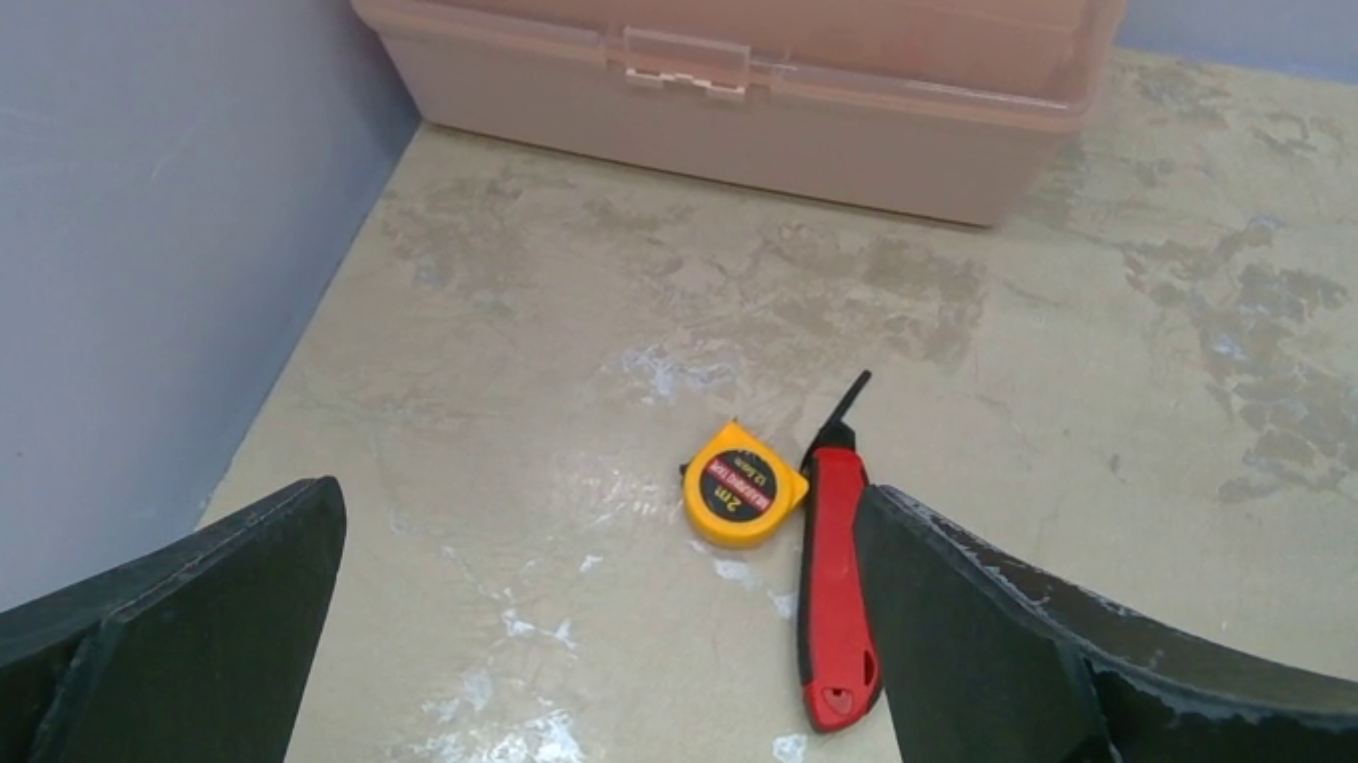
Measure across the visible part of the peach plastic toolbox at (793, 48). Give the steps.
Physical span ≈ 40.4 cm
Endpoints: (389, 48), (1108, 48)
Span in the image = 1108 - 389 = 719 px
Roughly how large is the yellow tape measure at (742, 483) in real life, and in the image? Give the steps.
Physical span ≈ 5.7 cm
Endpoints: (700, 534), (770, 451)
Span in the image = sqrt((770 - 700)^2 + (534 - 451)^2) = 109 px
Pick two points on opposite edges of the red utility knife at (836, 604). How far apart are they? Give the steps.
Physical span ≈ 16.2 cm
Endpoints: (830, 416), (841, 726)
Span in the image = sqrt((841 - 830)^2 + (726 - 416)^2) = 310 px
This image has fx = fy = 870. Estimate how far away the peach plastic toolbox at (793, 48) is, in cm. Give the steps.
Depth = focal length * physical span / span in the image = 870 * 40.4 / 719 = 48.9 cm
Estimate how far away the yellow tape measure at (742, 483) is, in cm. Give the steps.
Depth = focal length * physical span / span in the image = 870 * 5.7 / 109 = 45.5 cm
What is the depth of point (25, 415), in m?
0.39
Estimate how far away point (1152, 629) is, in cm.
8.5
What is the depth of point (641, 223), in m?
0.56
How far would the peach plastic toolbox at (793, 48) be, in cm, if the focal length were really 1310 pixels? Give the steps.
Depth = focal length * physical span / span in the image = 1310 * 40.4 / 719 = 73.6 cm
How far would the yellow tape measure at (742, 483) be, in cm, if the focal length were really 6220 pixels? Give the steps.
Depth = focal length * physical span / span in the image = 6220 * 5.7 / 109 = 325.3 cm
